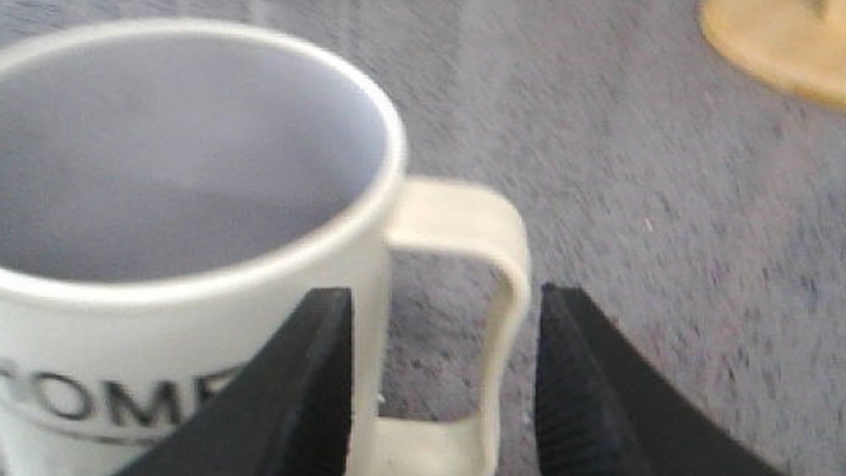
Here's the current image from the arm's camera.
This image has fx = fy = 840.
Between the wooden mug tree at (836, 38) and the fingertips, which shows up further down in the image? The fingertips are further down in the image.
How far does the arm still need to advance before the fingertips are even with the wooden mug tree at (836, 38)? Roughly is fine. Around 29 cm forward.
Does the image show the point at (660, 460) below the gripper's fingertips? Yes.
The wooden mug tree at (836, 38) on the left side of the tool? No.
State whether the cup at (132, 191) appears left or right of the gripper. That's left.
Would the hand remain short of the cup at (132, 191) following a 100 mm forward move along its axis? No.
